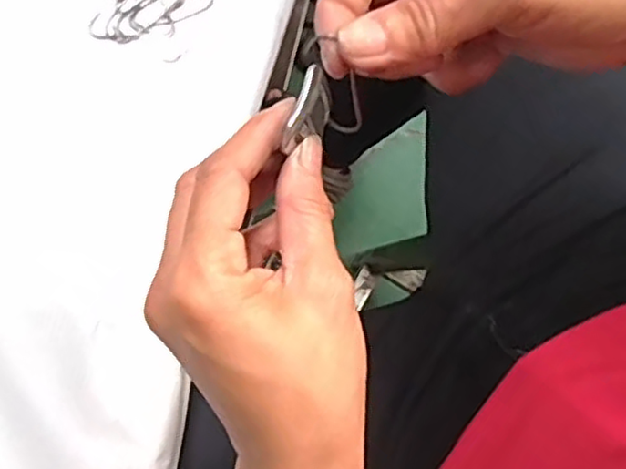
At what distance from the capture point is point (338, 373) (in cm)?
21.9

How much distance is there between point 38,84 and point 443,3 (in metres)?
0.27

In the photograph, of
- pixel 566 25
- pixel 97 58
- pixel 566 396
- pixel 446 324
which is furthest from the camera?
pixel 446 324

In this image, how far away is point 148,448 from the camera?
35.7 centimetres

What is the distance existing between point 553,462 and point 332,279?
161 mm

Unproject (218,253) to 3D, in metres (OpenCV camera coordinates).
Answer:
(-0.029, 0.006, 0.206)

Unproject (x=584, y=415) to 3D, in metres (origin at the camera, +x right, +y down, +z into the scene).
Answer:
(0.122, 0.082, 0.318)

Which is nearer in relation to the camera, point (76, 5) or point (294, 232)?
point (294, 232)

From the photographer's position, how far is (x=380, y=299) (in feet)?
3.39

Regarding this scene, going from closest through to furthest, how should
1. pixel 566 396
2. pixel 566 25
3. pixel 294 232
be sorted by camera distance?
1. pixel 566 25
2. pixel 294 232
3. pixel 566 396

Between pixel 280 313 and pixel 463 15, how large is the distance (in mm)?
105

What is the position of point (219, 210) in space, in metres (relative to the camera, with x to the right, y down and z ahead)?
(-0.030, -0.008, 0.210)

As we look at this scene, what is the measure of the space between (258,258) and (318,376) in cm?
6.1

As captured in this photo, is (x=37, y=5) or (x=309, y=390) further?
(x=37, y=5)

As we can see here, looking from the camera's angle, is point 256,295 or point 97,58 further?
point 97,58

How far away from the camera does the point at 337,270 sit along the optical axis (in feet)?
0.74

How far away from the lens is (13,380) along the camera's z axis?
351 millimetres

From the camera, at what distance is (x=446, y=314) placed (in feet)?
1.43

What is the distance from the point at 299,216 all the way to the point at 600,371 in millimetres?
185

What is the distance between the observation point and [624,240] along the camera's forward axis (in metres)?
0.41

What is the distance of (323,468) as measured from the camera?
0.22 meters

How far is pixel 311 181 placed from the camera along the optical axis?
236 mm

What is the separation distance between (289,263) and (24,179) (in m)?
0.22
